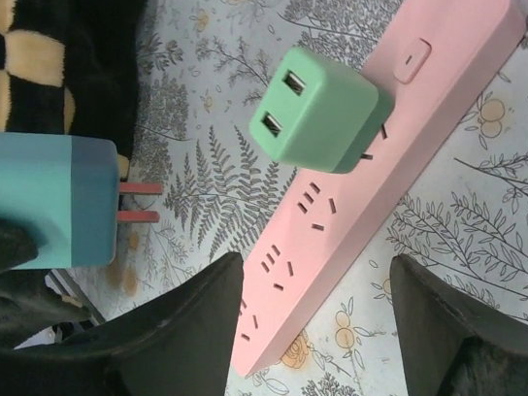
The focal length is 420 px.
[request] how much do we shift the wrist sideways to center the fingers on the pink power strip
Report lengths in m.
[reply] Right by 0.023 meters
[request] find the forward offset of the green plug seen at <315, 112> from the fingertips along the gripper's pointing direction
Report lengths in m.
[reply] 0.042 meters
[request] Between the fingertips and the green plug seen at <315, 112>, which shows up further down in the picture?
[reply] The fingertips
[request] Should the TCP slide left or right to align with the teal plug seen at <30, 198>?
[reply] Left
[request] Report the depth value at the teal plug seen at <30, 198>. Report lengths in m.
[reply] 0.122 meters
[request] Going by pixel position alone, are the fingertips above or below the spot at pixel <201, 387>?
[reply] Above
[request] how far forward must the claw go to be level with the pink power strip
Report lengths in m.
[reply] 0.048 meters
